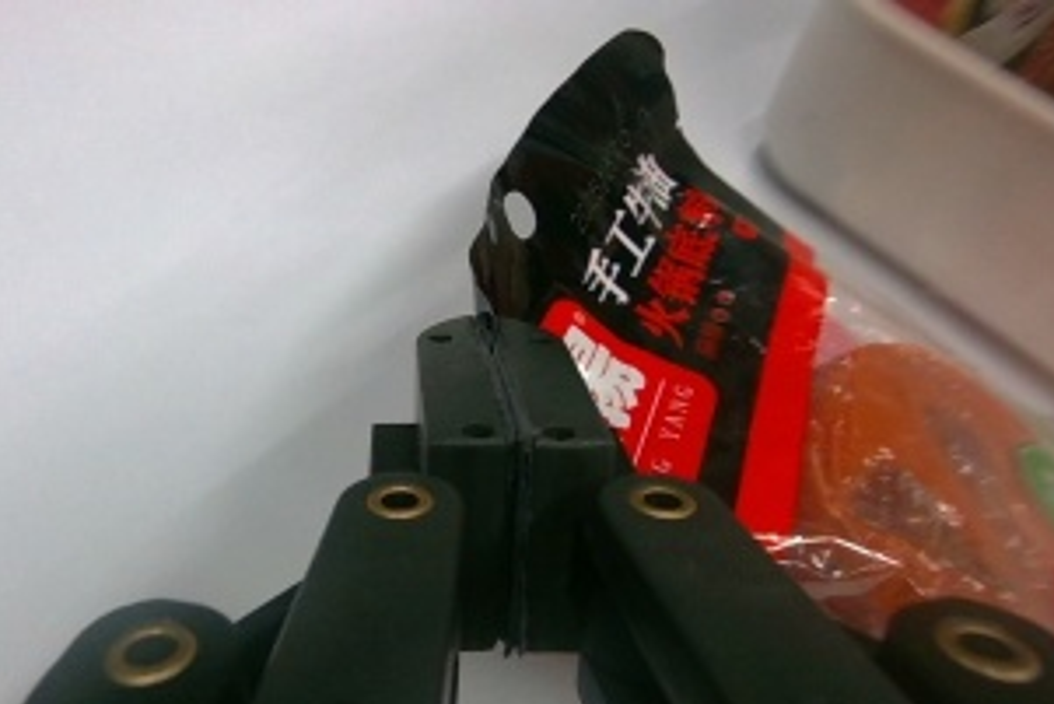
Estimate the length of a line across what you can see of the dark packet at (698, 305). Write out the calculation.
True size ≈ 6.5 cm
Edges: (526, 129), (805, 415)
Size in the image = sqrt((805 - 526)^2 + (415 - 129)^2) = 400 px
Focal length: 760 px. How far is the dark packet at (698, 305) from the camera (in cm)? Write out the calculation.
Distance from the camera = focal length * true size / size in the image = 760 * 6.5 / 400 = 12.3 cm
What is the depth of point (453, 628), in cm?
6.6
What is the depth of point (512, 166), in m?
0.126
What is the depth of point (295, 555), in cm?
12.8
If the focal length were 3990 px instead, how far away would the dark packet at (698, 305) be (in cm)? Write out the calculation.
Distance from the camera = focal length * true size / size in the image = 3990 * 6.5 / 400 = 64.8 cm
